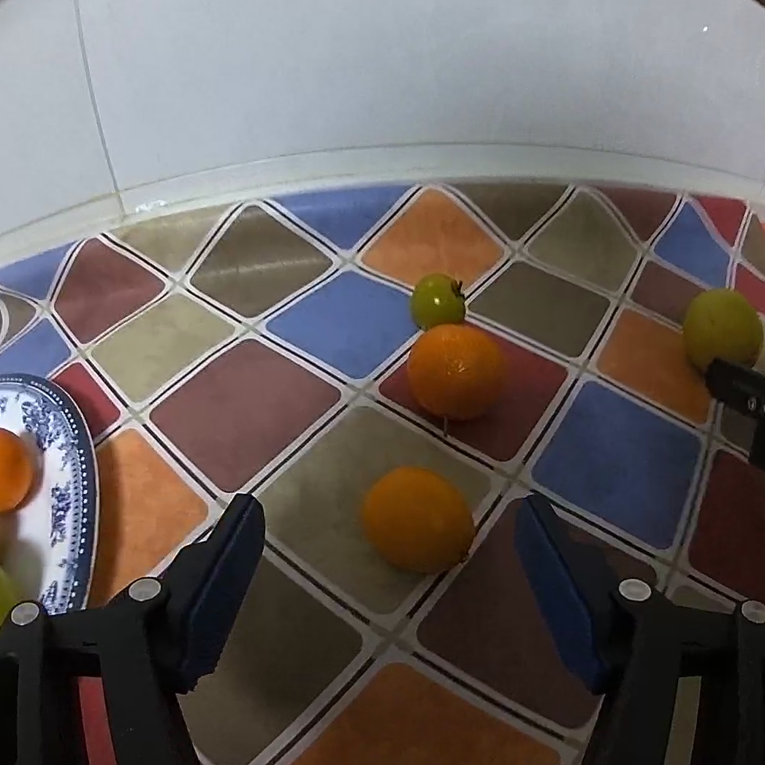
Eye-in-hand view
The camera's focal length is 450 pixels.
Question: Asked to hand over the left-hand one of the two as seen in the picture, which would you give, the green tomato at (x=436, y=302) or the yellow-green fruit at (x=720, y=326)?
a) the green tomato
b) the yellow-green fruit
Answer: a

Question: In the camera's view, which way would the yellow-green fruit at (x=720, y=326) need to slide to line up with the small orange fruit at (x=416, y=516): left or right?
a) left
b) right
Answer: a

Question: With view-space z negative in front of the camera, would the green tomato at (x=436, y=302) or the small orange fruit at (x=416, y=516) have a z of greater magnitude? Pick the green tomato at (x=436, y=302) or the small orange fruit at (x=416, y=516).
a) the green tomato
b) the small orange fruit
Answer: a

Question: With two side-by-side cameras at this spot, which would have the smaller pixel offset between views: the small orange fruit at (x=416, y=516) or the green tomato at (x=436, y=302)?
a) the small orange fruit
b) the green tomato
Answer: b

